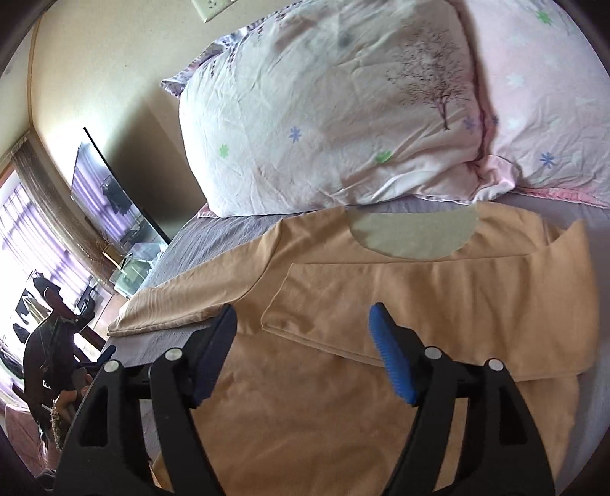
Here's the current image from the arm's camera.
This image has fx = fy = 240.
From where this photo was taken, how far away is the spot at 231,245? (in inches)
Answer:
The depth of the spot at 231,245 is 16.4 in.
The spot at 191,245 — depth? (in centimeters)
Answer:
From the viewpoint of this photo, the spot at 191,245 is 48.2 cm away.
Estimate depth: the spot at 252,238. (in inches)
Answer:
Measured from the camera, the spot at 252,238 is 15.8 in away.
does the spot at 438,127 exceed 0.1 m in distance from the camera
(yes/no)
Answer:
Yes.
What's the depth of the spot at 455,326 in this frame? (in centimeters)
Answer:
The spot at 455,326 has a depth from the camera of 16.8 cm.
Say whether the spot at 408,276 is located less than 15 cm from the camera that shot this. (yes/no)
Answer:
No.
